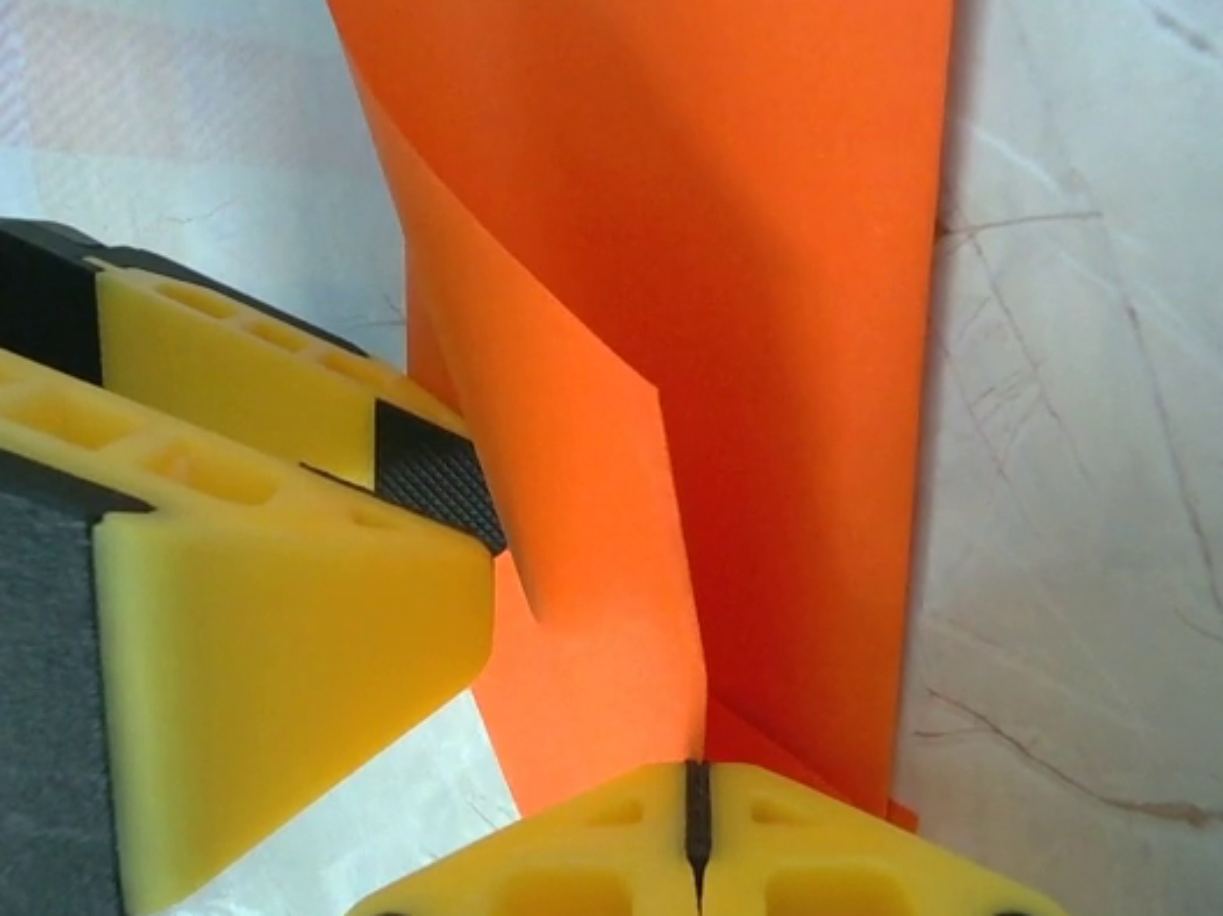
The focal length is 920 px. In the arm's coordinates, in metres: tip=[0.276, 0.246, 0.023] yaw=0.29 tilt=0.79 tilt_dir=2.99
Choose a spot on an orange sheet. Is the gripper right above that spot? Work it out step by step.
Orange sheet: pixel (654, 119)
Where the gripper would land: (780, 769)
Gap right in the picture: about -0.016 m
Gap up in the picture: about 0.073 m
Picture right, in the arm's axes = (cos(yaw), sin(yaw)) = (cos(0.29), sin(0.29)) = (0.958, 0.286)
Picture up, in the arm's axes = (-sin(yaw), cos(yaw)) = (-0.286, 0.958)
Move = gap right * picture right + gap up * picture up = -0.016 * (0.958, 0.286) + 0.073 * (-0.286, 0.958) = (-0.036, 0.065) m
Target = tip + move = (0.276, 0.246) + (-0.036, 0.065) = (0.240, 0.311) m
Length of the move = sqrt((-0.036)^2 + 0.065^2) = 0.074 m
Lined up (within 0.02 m)? 0.074 >= 0.02, so no
